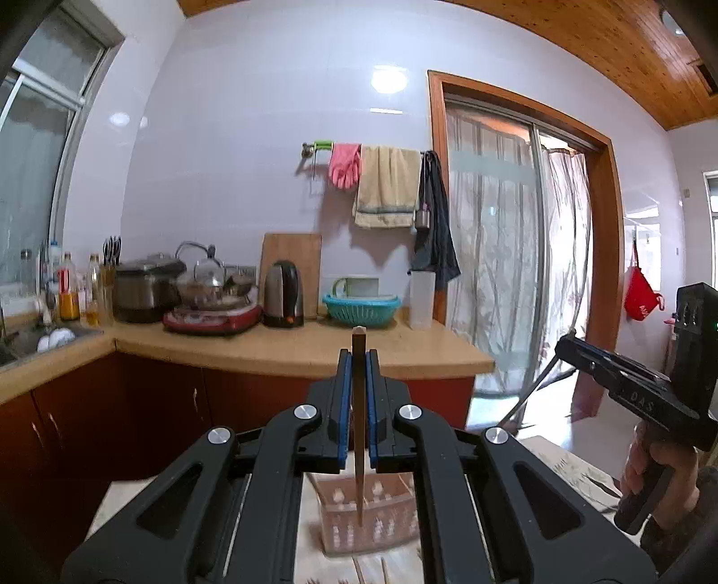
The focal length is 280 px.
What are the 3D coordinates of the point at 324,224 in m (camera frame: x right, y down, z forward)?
(-0.147, -0.282, 1.167)

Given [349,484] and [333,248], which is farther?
[333,248]

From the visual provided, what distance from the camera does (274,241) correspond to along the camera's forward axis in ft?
3.74

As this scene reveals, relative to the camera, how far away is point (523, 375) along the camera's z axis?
1469 millimetres

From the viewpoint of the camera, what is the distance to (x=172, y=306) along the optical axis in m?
0.86

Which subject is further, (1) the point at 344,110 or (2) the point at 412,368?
(1) the point at 344,110

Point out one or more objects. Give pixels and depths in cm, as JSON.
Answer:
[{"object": "chopstick", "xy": [359, 404], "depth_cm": 11.6}]

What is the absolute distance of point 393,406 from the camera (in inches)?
3.34

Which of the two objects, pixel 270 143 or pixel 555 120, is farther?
pixel 555 120

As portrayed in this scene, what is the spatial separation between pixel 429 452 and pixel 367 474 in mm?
330

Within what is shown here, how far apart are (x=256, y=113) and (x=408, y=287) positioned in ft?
3.70

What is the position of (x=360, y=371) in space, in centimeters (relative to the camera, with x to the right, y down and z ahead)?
(0.1, 3.5, 11.5)

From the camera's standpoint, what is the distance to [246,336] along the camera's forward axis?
2.590 feet

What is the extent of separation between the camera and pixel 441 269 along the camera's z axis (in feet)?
3.60

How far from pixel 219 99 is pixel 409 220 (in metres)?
1.20

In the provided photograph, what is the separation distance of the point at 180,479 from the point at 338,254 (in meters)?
1.15

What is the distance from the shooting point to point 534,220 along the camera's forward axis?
1.43 m

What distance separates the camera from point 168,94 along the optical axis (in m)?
1.04
